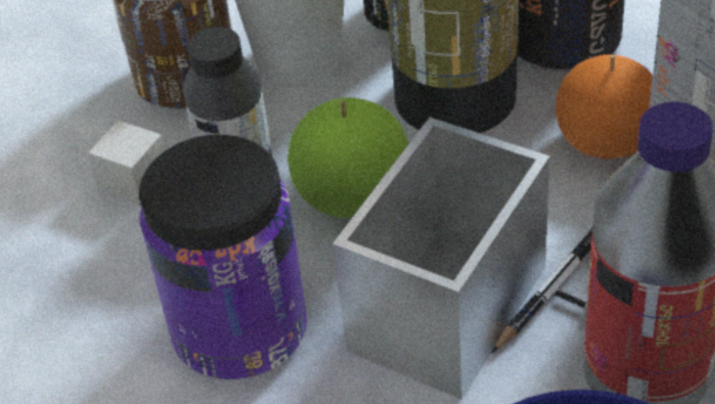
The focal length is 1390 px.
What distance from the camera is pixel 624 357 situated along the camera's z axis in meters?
0.67

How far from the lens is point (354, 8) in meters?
0.94

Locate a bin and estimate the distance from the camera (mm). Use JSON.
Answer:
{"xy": [439, 238], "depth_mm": 786}

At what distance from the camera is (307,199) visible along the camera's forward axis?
78.6 cm

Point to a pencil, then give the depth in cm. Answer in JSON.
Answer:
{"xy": [545, 292], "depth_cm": 74.7}

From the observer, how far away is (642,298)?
0.63 m

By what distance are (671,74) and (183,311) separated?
26.9cm

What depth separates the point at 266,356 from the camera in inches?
28.20

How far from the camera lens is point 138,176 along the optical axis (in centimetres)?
81.2

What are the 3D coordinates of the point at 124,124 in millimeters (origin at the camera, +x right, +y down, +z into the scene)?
(-140, -47, 829)

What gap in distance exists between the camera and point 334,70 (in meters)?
0.90

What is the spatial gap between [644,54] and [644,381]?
28.1 centimetres

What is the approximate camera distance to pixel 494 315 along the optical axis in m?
0.71

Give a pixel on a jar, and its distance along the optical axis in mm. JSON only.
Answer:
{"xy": [164, 3], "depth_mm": 820}

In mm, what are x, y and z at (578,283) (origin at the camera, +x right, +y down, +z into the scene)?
(119, 44, 759)
